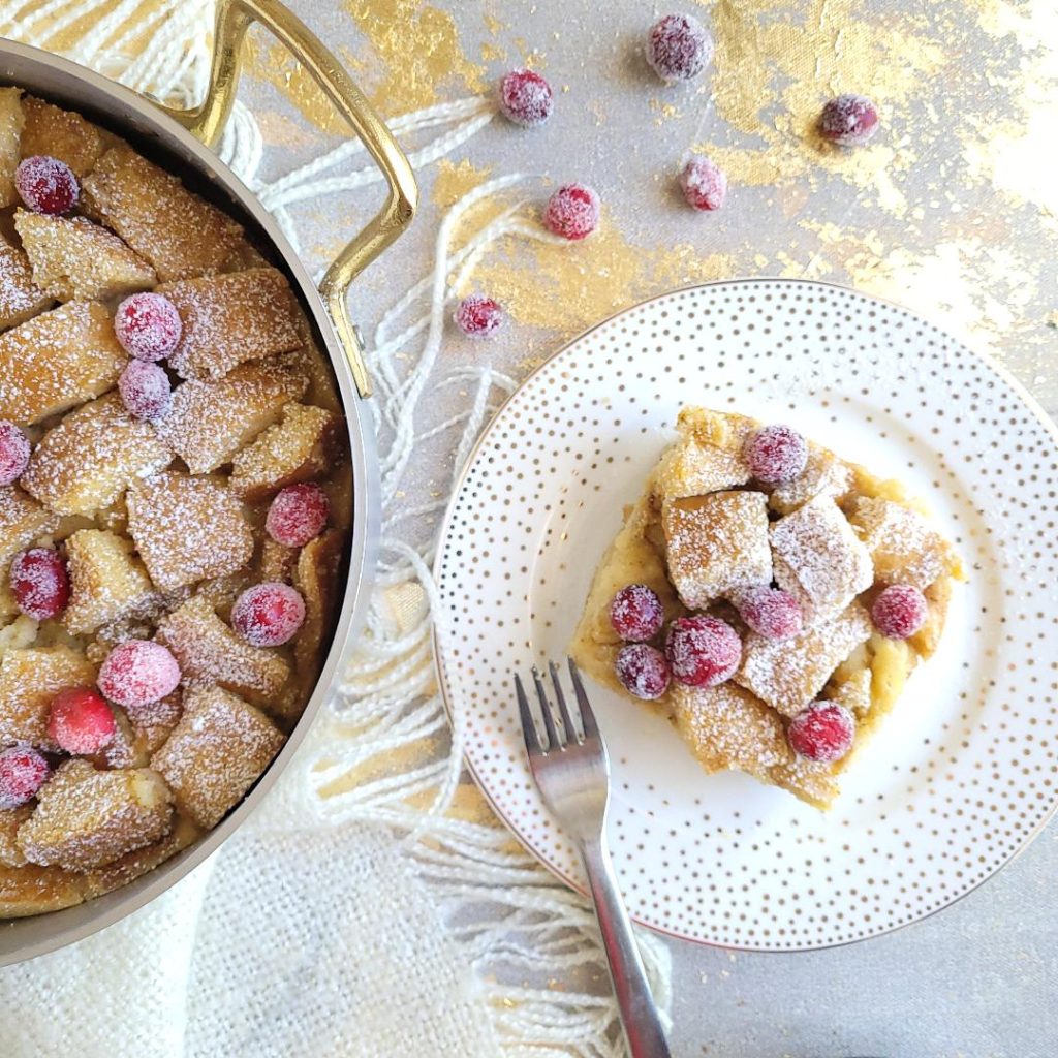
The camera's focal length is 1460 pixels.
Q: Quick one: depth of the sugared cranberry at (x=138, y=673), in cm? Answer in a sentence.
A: From the viewpoint of this photo, the sugared cranberry at (x=138, y=673) is 38.1 cm away.
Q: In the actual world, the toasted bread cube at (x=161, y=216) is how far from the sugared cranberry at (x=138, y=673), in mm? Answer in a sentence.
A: Between the toasted bread cube at (x=161, y=216) and the sugared cranberry at (x=138, y=673), the distance is 121 mm.
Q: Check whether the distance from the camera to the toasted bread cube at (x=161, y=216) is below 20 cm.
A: no
